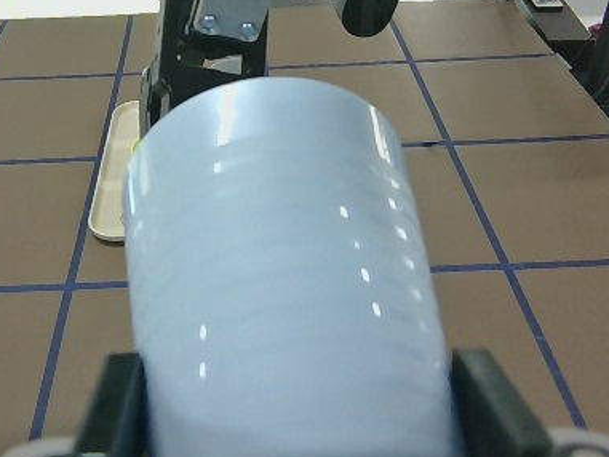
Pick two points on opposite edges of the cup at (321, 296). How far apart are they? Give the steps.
Real size ≈ 6.2 cm
Edge pixels: (133, 325), (431, 280)
Size in pixels = sqrt((431 - 133)^2 + (325 - 280)^2) = 301 px
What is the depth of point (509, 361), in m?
0.709
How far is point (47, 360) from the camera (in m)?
0.730
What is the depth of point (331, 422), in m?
0.121
